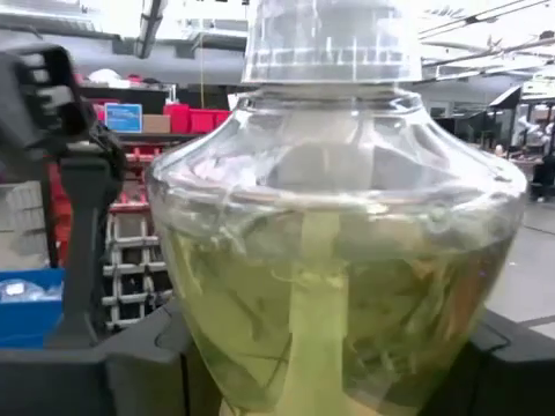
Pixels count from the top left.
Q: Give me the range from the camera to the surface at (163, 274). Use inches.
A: Approx. 85 in.
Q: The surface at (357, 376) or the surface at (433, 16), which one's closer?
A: The surface at (357, 376).
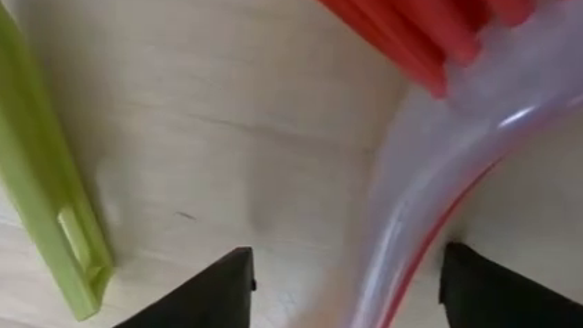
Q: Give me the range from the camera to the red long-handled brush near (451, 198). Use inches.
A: Approx. 3 in.
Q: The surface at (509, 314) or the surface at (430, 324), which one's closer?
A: The surface at (509, 314).
